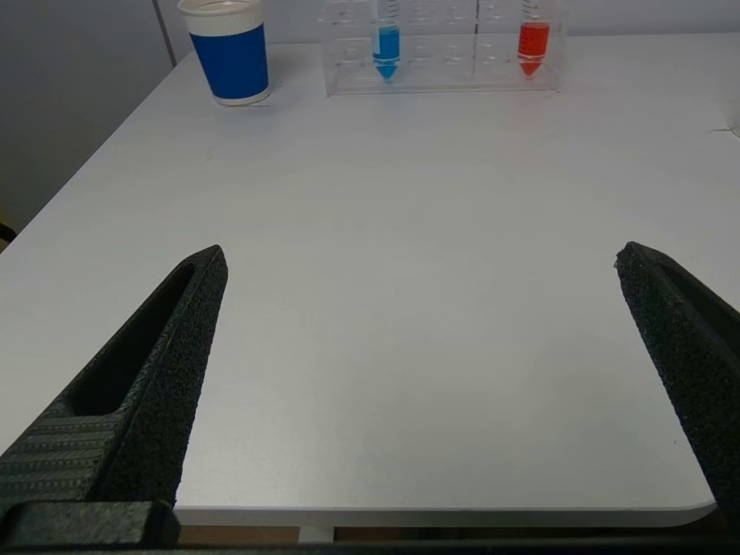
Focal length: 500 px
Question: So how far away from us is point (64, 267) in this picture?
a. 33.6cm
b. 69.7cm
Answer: a. 33.6cm

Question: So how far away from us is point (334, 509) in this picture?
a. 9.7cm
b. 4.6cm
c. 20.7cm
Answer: c. 20.7cm

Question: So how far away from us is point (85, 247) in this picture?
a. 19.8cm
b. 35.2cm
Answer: b. 35.2cm

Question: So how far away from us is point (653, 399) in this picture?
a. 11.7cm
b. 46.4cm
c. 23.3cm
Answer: c. 23.3cm

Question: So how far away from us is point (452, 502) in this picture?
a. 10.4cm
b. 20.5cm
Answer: b. 20.5cm

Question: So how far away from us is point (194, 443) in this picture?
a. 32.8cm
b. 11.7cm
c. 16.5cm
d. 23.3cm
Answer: d. 23.3cm

